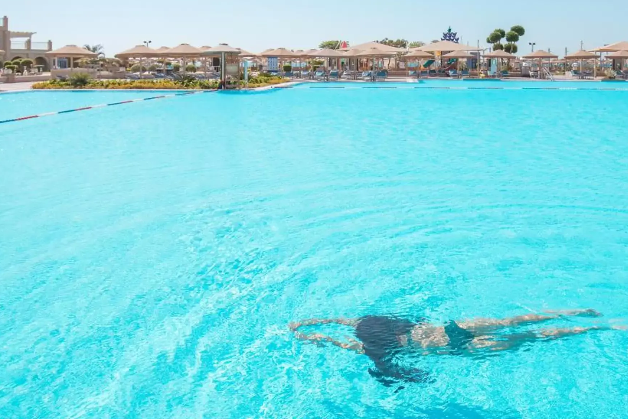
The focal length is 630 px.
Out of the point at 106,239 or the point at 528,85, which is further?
the point at 528,85

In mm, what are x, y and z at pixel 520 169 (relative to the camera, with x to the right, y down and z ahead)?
(3391, -666, 10185)

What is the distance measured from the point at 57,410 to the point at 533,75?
144ft

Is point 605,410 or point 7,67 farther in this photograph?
point 7,67

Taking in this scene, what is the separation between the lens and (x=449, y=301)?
4820mm

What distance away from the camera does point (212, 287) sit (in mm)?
5079

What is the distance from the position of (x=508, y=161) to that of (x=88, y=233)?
7429mm

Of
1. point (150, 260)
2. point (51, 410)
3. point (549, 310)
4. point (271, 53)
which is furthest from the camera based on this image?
point (271, 53)

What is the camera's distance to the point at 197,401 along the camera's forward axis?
3.48 m

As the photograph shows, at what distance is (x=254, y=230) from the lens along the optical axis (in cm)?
657

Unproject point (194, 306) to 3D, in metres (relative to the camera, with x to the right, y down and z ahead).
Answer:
(-0.89, 0.71, 4.71)

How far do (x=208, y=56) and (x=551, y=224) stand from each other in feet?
83.5

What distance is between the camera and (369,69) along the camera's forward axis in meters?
50.9

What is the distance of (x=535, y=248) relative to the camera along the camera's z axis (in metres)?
6.08

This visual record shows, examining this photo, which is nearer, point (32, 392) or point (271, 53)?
point (32, 392)

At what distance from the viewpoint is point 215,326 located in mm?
4371

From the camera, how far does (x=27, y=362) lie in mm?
3832

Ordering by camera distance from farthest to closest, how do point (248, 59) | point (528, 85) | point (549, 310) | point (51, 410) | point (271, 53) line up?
point (248, 59)
point (271, 53)
point (528, 85)
point (549, 310)
point (51, 410)

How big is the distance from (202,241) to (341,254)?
1410mm

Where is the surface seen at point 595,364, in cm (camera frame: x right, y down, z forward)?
(175, 95, 391)

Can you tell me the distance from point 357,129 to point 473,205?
8015 mm

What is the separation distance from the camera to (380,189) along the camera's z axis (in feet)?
28.0

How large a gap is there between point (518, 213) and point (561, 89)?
26.9m
